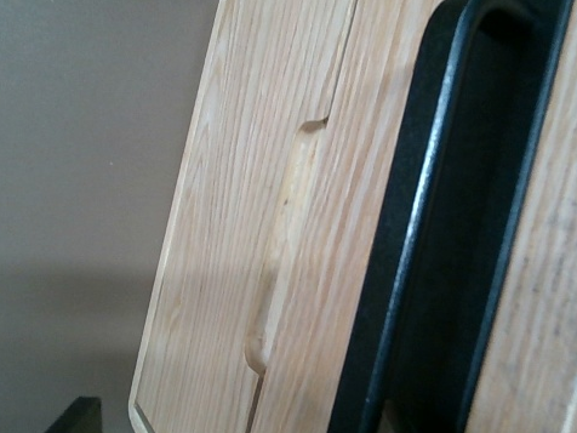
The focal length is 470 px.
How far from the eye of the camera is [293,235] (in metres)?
0.21

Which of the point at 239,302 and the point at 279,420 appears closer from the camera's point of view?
the point at 279,420

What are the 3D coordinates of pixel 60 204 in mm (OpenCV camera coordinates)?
(-150, -8, 303)

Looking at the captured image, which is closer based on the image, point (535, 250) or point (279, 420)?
point (535, 250)

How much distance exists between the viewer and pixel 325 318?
0.19 m

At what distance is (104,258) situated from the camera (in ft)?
1.07

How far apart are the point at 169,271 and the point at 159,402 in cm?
8.8

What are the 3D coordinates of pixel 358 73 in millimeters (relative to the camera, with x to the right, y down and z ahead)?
(28, -59, 196)

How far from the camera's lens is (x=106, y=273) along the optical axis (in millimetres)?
327

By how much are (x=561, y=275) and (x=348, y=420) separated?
0.07 metres

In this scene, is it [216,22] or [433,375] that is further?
[216,22]

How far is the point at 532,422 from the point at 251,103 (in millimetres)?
210

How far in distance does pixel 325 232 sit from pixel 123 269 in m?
0.20

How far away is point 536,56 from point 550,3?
0.57 inches

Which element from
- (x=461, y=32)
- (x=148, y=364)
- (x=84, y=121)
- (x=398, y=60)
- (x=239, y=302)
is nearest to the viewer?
(x=461, y=32)

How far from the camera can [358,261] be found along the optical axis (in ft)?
0.58

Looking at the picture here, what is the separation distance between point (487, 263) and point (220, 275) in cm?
16.5

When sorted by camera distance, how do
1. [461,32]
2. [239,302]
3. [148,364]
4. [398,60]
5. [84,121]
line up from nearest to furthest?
[461,32] < [398,60] < [239,302] < [84,121] < [148,364]

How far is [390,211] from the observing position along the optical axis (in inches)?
4.98

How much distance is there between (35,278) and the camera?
301 millimetres

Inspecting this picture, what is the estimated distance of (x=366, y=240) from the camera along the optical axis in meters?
0.18

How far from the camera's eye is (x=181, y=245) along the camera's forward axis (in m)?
0.32

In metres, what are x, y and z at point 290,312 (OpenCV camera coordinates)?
(0.001, 0.042, 0.206)
